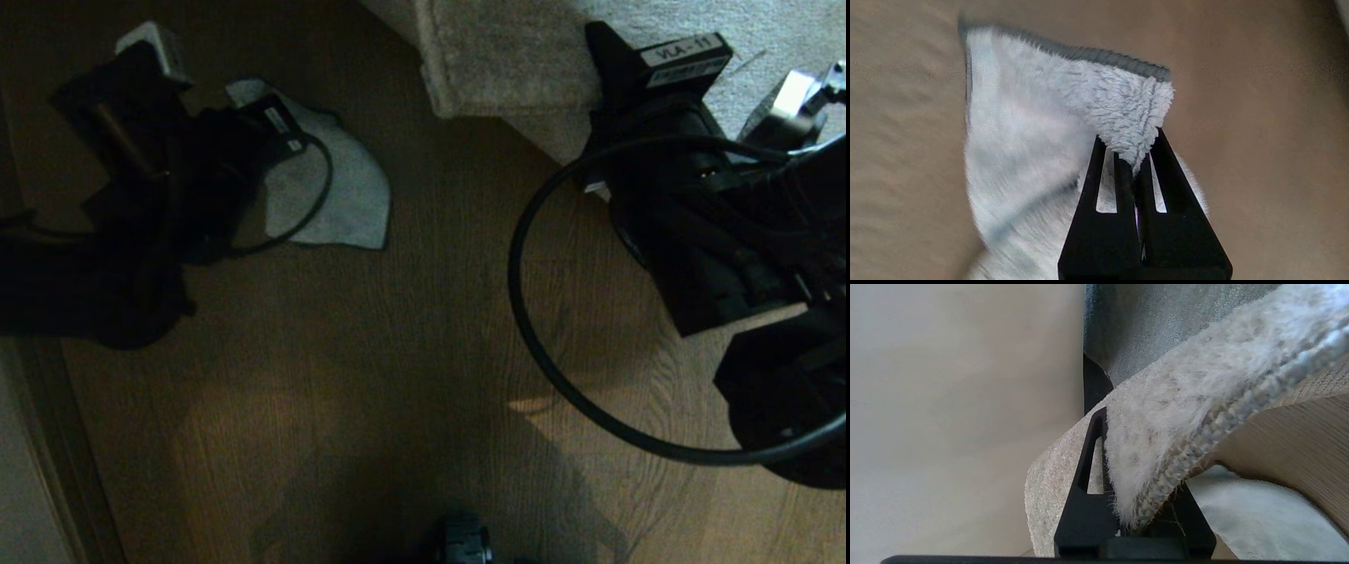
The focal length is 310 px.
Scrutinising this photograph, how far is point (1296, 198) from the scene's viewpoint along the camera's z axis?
258mm

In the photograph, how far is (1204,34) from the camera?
0.735ft

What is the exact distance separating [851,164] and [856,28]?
0.260 feet

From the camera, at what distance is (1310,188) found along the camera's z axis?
0.856 ft

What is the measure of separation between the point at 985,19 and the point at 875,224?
14.2 cm

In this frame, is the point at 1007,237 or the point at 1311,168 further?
the point at 1311,168

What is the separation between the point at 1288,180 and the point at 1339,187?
5.7 cm

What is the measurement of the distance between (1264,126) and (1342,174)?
95 mm

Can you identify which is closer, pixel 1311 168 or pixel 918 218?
pixel 918 218

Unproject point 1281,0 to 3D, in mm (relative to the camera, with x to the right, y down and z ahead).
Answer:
(143, -110, 237)

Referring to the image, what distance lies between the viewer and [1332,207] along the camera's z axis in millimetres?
268

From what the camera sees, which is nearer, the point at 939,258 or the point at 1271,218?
the point at 939,258

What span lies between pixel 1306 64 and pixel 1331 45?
31 mm

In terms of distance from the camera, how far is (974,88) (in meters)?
0.19

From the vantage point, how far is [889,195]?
187 millimetres

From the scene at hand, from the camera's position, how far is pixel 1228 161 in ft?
0.78

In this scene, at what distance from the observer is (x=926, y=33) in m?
0.18

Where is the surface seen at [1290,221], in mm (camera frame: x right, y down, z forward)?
(161, 69, 258)

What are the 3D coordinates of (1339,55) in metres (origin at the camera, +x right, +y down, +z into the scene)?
(0.204, -0.072, 0.257)

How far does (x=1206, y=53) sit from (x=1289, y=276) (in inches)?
7.97

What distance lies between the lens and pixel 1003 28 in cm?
19.2
